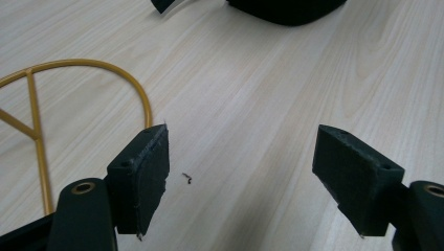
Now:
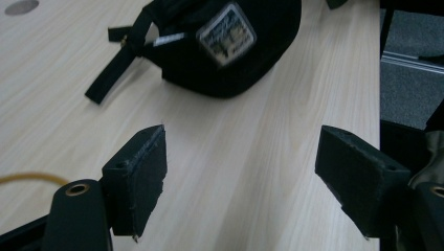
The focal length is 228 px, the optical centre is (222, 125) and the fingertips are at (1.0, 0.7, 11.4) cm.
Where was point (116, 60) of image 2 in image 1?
out of view
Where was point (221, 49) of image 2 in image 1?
out of view
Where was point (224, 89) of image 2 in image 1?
[296, 14]
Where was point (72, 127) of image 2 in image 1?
[133, 31]
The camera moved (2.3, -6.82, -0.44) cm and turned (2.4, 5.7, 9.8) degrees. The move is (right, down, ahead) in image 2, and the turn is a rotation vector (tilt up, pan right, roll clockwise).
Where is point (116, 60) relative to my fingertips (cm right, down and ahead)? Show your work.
Same point in image 1: out of view, so can't triangulate
Estimated depth ≈ 23.6 cm
Right of the camera ≈ -11.0 cm
Down from the camera ≈ -6.9 cm
Offset = (right, down, depth) - fingertips = (-11.0, -6.9, 23.6) - (1.0, 0.7, 11.4) = (-12.0, -7.6, 12.2) cm
Between the fingers? no
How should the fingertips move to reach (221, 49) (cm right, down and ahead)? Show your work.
Same point in image 1: out of view, so can't triangulate
Estimated depth ≈ 15.3 cm
Right of the camera = (x - centre x) · depth / focal length = (221 - 222) · 15.3 / 228 = -0.1 cm
Down from the camera = (y - centre y) · depth / focal length = (49 - 125) · 15.3 / 228 = -5.1 cm
Offset = (right, down, depth) - fingertips = (-0.1, -5.1, 15.3) - (1.0, 0.7, 11.4) = (-1.1, -5.8, 3.9) cm
Between the fingers? no
